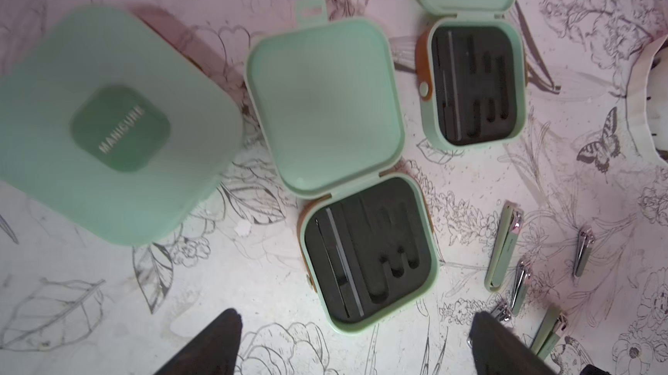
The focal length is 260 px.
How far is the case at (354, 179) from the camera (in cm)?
19.7
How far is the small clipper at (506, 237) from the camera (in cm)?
26.0
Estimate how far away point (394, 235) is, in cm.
22.1
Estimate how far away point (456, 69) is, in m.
0.227
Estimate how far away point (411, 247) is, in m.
0.227
